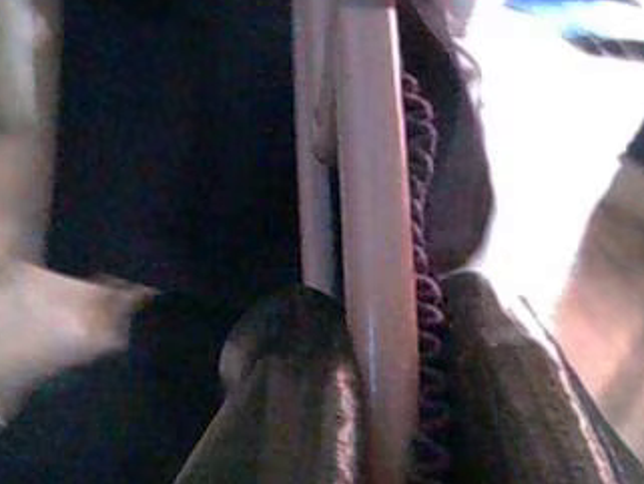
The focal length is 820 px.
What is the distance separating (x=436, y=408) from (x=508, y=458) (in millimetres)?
10

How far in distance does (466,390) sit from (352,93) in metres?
0.033

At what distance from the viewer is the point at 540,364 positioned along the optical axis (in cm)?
7.2

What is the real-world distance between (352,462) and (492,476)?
0.011 m

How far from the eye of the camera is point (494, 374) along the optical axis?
71 mm

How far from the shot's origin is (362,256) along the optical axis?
0.260 ft

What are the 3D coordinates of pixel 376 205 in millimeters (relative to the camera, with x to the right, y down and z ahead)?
(5, -4, 81)

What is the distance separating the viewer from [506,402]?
6.8 centimetres

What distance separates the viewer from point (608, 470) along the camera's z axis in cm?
6.1

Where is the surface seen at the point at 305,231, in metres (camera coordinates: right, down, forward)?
(-0.002, -0.001, 0.100)

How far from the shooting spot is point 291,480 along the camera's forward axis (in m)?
0.060

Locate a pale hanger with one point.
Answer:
(374, 143)

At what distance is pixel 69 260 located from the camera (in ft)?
0.647

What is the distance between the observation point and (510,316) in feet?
0.257
